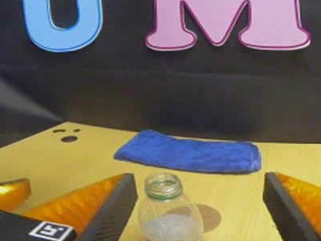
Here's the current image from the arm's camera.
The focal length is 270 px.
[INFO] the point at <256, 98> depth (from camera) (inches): 26.6
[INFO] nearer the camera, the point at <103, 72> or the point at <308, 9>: point at <308, 9>
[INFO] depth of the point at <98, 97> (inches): 33.1
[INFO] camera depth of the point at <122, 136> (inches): 33.3
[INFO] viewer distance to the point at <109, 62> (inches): 30.4
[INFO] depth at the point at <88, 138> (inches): 33.4
